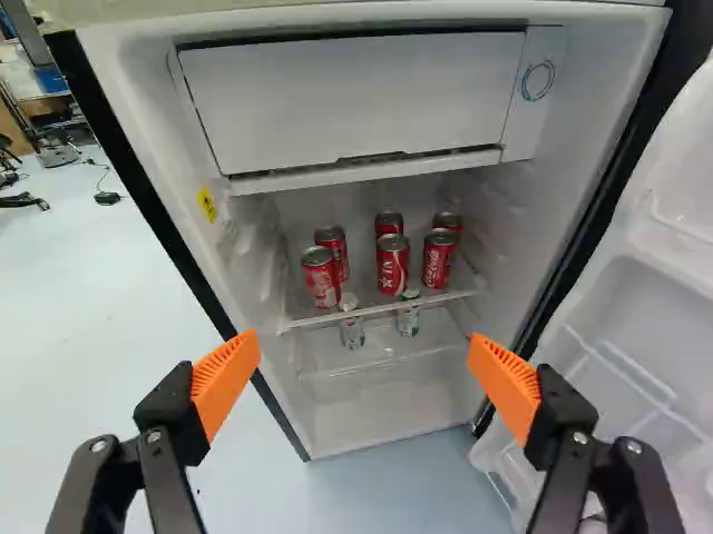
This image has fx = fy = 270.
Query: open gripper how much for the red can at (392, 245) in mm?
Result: Approximately 54 mm.
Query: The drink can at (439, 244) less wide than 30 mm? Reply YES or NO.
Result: NO.
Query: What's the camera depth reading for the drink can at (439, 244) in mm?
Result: Approximately 447 mm.
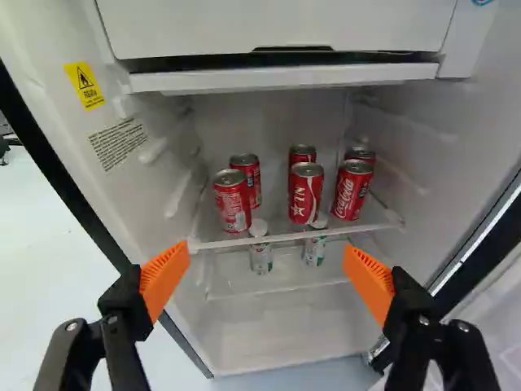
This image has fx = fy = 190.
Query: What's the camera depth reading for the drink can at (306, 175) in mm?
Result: Approximately 310 mm.
